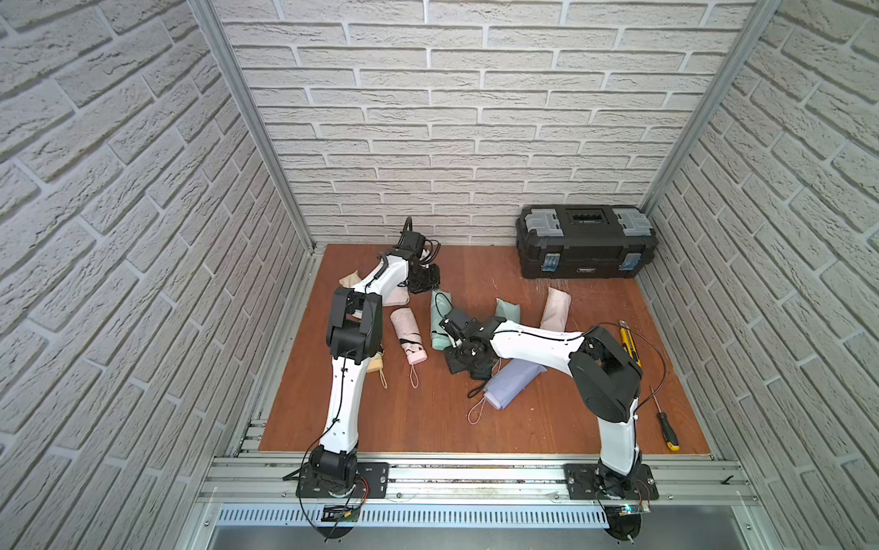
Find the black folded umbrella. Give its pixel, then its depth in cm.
(474, 393), 88.4 cm
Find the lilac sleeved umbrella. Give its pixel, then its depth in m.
(514, 377), 0.889 m
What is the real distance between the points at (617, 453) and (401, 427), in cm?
48.8
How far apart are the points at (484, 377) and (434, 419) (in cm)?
17.0
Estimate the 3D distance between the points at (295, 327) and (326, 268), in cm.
23.6
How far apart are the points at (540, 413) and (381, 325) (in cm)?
49.7
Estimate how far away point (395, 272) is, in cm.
74.2
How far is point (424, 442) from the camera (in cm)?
81.2
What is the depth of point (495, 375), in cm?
90.3
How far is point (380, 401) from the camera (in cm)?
87.5
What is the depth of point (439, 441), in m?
0.813
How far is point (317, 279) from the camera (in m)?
1.134
